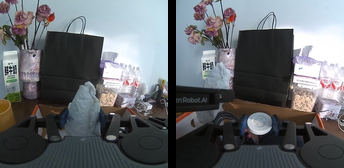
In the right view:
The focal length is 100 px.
The surface at <193, 54> nearer to the lens than the flat white round disc @ <259, 123>?
A. No
B. Yes
Answer: A
What's the depth to the surface at <262, 71>?
A. 0.428 meters
B. 0.906 meters
C. 1.318 meters
D. 0.623 meters
Answer: A
Which is the more distant of the surface at <336, 70> and the surface at <197, 65>?
A. the surface at <336, 70>
B. the surface at <197, 65>
Answer: B
I'm checking: the surface at <260, 80> further than 0.6 meters from the camera?
A. No
B. Yes
Answer: A
Tell me how far into the scene the surface at <308, 95> sits, measured from the camera.
A. 0.368 meters
B. 0.801 meters
Answer: A
how far is the surface at <336, 70> from the flat white round disc @ <259, 123> in real life
A. 0.309 meters
B. 0.141 meters
C. 0.209 meters
D. 0.458 meters
Answer: D
